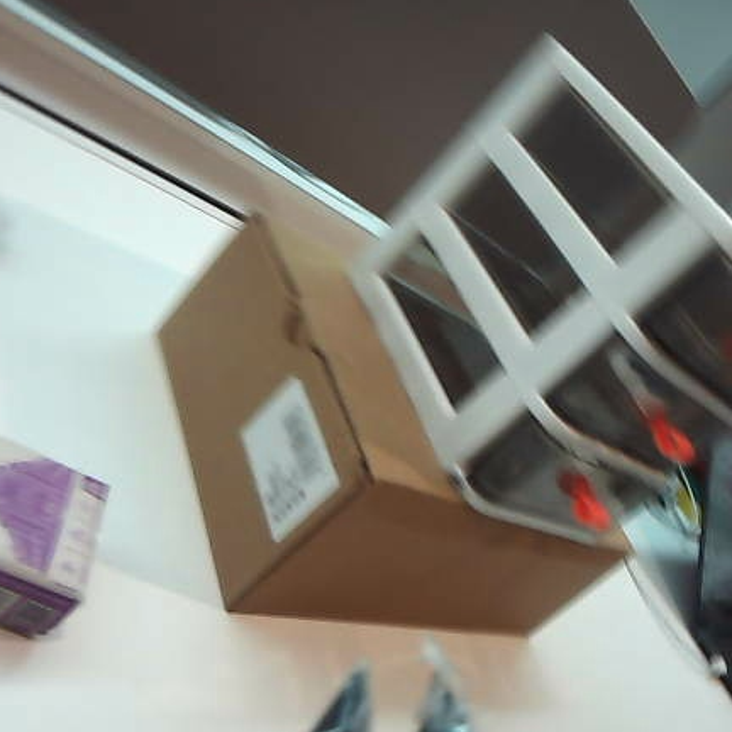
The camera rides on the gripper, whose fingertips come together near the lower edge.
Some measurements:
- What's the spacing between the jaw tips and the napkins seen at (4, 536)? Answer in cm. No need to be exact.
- 19 cm.
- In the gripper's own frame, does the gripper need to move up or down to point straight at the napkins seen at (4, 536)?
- Down.
